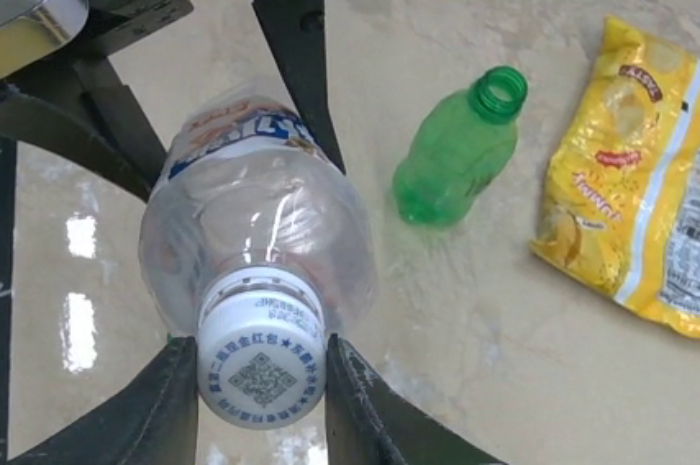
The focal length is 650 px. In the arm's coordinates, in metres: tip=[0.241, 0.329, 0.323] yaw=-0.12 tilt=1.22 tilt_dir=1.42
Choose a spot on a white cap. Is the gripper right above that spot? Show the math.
White cap: at (261, 334)
Going straight down, the gripper lands at: (262, 352)
Offset right in the image ≈ 0.000 m
Offset up in the image ≈ 0.002 m
Image right, in the arm's axes = (cos(yaw), sin(yaw)) = (cos(-0.12), sin(-0.12)) = (0.993, -0.120)
Image up, in the arm's axes = (-sin(yaw), cos(yaw)) = (0.120, 0.993)
Move = offset right * image right + offset up * image up = 0.000 * (0.993, -0.120) + 0.002 * (0.120, 0.993) = (0.000, 0.002) m
Target = tip + move = (0.241, 0.329) + (0.000, 0.002) = (0.241, 0.331) m
Length of the move = sqrt(0.000^2 + 0.002^2) = 0.002 m
Lined up (within 0.02 m)? 0.002 < 0.02, so yes
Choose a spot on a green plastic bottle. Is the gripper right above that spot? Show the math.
Green plastic bottle: at (464, 143)
Going straight down, the gripper lands at: (262, 352)
Offset right in the image ≈ 0.133 m
Offset up in the image ≈ 0.173 m
Image right, in the arm's axes = (cos(yaw), sin(yaw)) = (cos(-0.12), sin(-0.12)) = (0.993, -0.120)
Image up, in the arm's axes = (-sin(yaw), cos(yaw)) = (0.120, 0.993)
Move = offset right * image right + offset up * image up = 0.133 * (0.993, -0.120) + 0.173 * (0.120, 0.993) = (0.153, 0.156) m
Target = tip + move = (0.241, 0.329) + (0.153, 0.156) = (0.394, 0.485) m
Length of the move = sqrt(0.153^2 + 0.156^2) = 0.219 m
Lined up (within 0.02 m)? 0.219 >= 0.02, so no
